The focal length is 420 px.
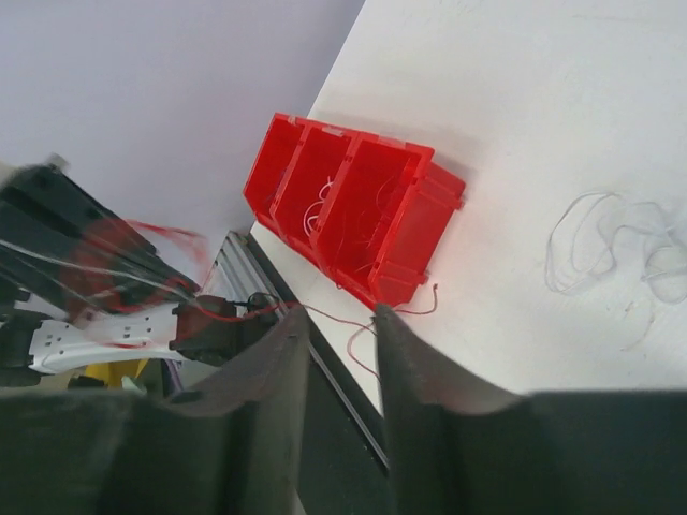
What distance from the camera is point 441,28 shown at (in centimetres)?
53.8

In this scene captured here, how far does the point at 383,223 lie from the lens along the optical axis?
52.1 centimetres

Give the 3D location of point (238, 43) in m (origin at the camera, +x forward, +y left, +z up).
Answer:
(0.702, 0.179, 0.372)

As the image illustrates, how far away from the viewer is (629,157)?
0.333 metres

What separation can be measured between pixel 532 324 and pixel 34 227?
1.217 feet

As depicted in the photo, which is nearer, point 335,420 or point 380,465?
point 380,465

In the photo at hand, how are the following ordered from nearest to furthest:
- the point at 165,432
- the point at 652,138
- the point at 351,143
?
the point at 165,432 → the point at 652,138 → the point at 351,143

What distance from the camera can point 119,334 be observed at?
0.531m

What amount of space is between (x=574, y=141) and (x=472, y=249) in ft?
0.434

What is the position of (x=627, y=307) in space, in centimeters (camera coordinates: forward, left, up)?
(30.9, -21.1, -3.3)

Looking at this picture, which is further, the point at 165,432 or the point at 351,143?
the point at 351,143

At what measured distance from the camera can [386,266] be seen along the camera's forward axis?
41.1 cm

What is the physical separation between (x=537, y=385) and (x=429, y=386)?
1.026ft

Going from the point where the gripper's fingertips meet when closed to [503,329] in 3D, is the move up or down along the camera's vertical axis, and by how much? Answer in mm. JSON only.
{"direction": "down", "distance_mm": 43}

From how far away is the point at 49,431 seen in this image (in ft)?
0.104

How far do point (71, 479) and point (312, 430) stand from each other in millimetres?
540

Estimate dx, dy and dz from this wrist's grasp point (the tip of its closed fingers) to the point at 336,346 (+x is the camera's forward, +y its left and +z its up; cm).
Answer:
(39.3, 0.9, -9.0)

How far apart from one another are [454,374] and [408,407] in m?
0.019

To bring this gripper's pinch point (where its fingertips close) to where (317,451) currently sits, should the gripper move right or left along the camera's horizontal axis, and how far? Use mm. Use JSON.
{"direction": "left", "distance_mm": 33}

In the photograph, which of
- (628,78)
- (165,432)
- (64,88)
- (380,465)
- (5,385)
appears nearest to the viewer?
(165,432)

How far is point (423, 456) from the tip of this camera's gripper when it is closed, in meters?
0.093

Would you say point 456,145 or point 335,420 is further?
point 335,420

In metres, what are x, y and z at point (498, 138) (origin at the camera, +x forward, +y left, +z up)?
(0.431, -0.159, 0.129)

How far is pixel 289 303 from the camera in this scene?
64.9 cm

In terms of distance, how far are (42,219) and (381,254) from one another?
269mm

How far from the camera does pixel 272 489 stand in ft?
0.232

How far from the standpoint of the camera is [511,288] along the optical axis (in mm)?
381
